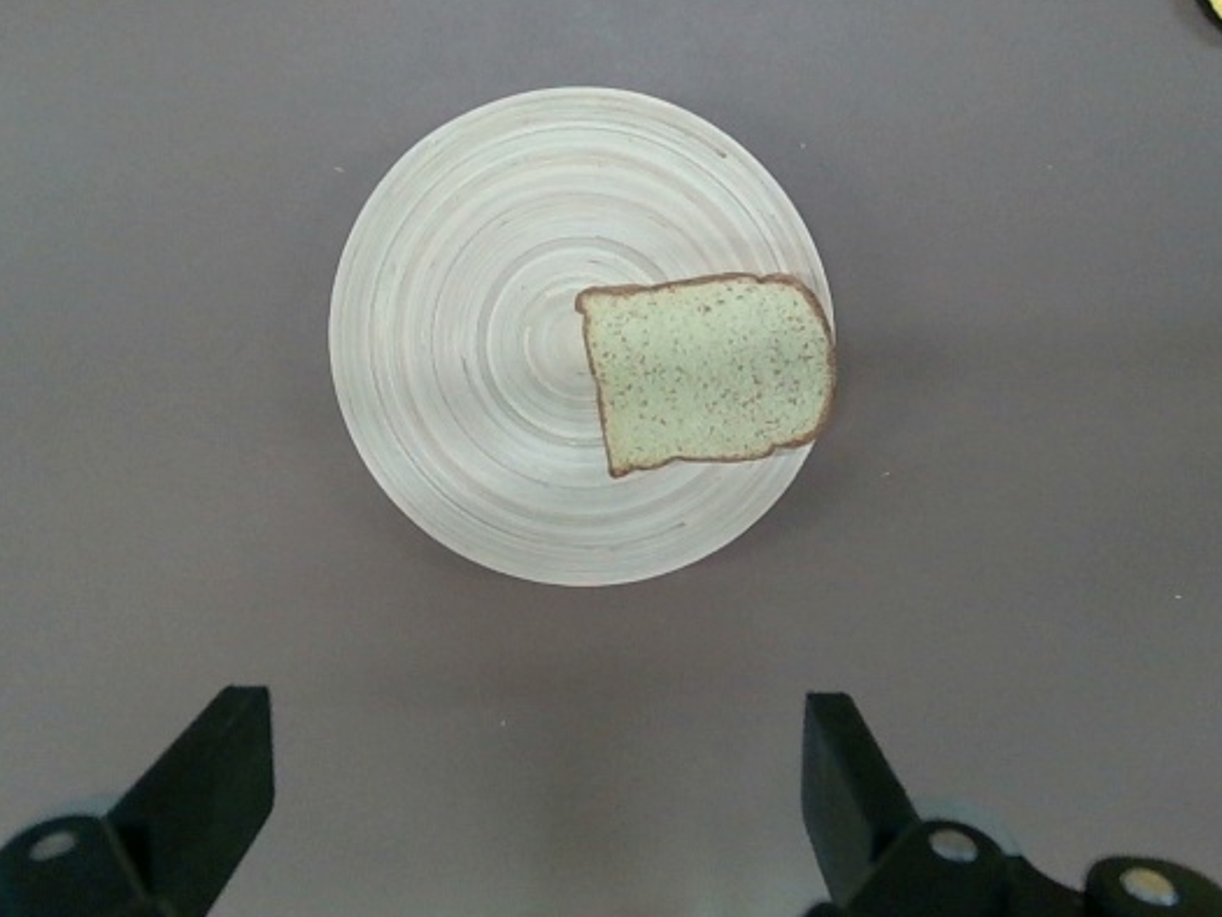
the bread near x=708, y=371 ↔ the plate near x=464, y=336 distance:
15cm
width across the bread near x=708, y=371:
14cm
